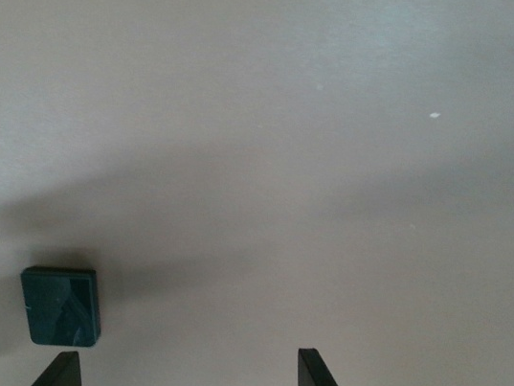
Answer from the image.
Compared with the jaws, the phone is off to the left.
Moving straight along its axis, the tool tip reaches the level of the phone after 207mm.
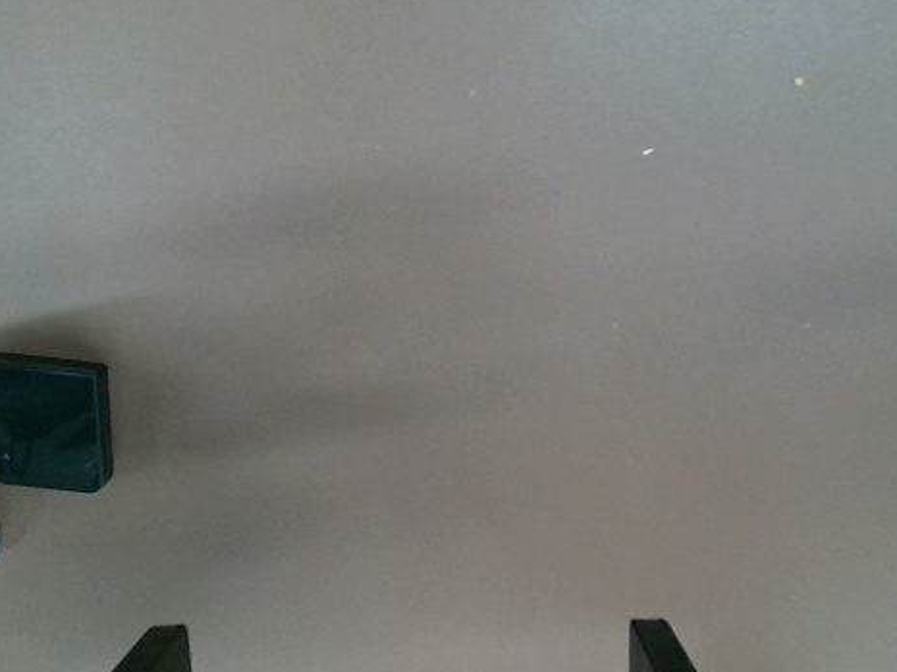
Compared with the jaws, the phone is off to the left.
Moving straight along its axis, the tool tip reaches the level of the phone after 292mm.
